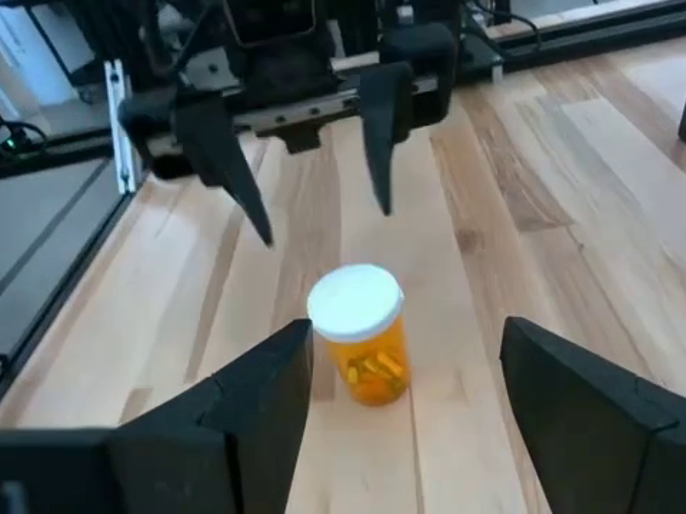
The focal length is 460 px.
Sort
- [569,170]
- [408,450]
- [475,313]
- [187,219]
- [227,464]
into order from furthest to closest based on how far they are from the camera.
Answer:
[187,219] → [569,170] → [475,313] → [408,450] → [227,464]

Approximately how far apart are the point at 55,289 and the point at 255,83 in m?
0.28

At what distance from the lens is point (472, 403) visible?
235 mm

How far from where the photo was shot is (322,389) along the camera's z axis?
0.27 metres

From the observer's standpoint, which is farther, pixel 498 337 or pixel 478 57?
pixel 478 57

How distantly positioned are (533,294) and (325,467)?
158 millimetres

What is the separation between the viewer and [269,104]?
10.50 inches

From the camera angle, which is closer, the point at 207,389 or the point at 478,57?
the point at 207,389

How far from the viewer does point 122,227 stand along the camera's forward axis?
468mm

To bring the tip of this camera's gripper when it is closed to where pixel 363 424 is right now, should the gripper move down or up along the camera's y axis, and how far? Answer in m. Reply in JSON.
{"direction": "down", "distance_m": 0.069}

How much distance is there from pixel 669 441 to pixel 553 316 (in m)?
0.23

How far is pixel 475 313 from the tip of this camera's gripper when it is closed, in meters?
0.18

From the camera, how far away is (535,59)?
52.5 cm

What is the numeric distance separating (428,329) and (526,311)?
0.196 feet

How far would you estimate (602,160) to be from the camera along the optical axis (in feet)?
1.20

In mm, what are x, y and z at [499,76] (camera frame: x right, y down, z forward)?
(179, -206, 516)

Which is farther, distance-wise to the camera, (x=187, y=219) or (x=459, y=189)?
(x=187, y=219)

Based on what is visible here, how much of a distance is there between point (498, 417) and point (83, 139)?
639 millimetres

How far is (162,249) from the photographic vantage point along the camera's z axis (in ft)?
1.38

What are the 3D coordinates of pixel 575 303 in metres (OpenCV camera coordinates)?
(0.138, 0.028, 0.266)

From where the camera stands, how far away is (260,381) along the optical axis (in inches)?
2.85

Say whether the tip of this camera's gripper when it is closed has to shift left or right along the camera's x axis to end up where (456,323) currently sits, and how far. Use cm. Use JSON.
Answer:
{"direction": "right", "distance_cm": 5.3}

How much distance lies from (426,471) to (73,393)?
0.24m

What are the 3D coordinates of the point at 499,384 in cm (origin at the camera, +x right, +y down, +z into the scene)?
(8.3, 6.7, 23.9)

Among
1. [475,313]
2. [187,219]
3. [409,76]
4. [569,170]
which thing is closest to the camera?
[409,76]

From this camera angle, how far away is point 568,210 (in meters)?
0.33

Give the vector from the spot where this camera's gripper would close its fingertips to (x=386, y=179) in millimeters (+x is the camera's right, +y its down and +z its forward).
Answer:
(7, -60, 133)
